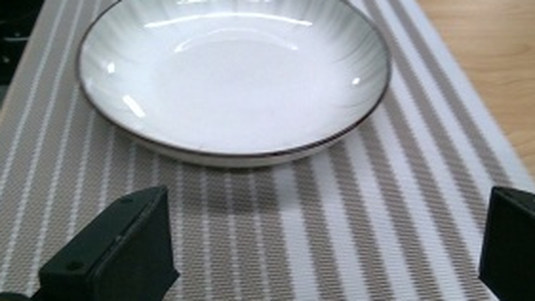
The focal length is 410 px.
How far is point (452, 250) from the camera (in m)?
0.209
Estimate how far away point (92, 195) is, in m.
0.213
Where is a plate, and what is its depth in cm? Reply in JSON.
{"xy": [233, 63], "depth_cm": 27.8}
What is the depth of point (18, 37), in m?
1.322
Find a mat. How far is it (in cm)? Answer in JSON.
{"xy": [317, 280], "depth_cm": 19.2}
